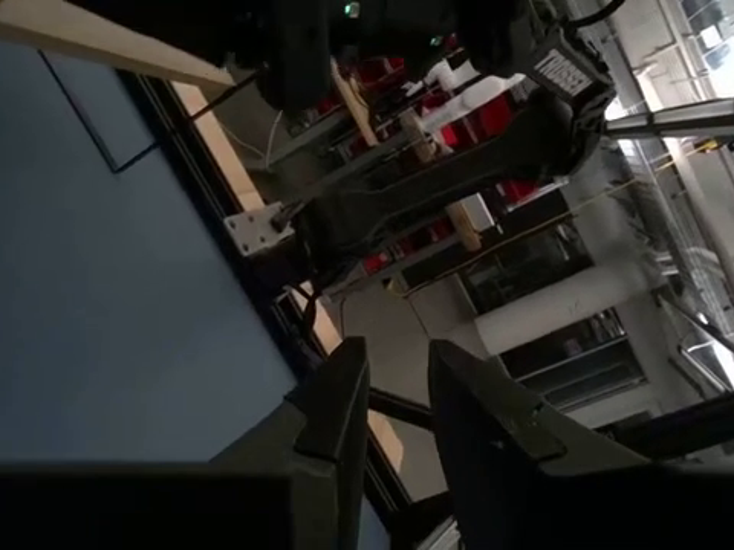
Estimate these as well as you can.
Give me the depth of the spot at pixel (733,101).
~93.8 inches

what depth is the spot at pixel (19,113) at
~15.4 inches

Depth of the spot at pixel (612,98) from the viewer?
~18.0 inches

